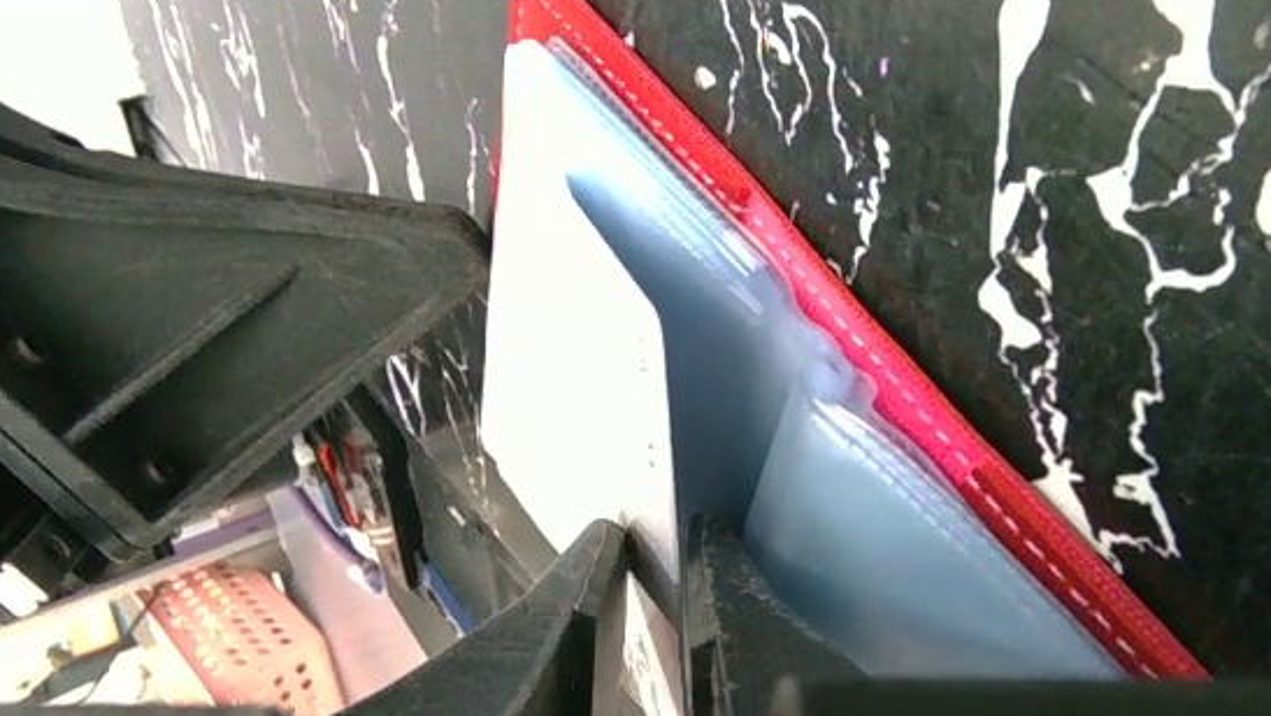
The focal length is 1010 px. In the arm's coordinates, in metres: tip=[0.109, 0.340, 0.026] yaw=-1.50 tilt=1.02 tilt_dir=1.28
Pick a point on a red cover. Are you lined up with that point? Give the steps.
Red cover: at (1028, 526)
Spot straight below the gripper: (727, 509)
Offset right in the image ≈ 0.053 m
Offset up in the image ≈ 0.032 m
Image right, in the arm's axes = (cos(yaw), sin(yaw)) = (cos(-1.50), sin(-1.50)) = (0.071, -0.997)
Image up, in the arm's axes = (-sin(yaw), cos(yaw)) = (0.997, 0.071)
Move = offset right × image right + offset up × image up = 0.053 × (0.071, -0.997) + 0.032 × (0.997, 0.071) = (0.036, -0.051) m
Target = tip + move = (0.109, 0.340) + (0.036, -0.051) = (0.145, 0.289) m
Distance to move = √(0.036² + (-0.051)²) = 0.062 m
Lined up (within 0.02 m)? 0.062 ≥ 0.02, so no
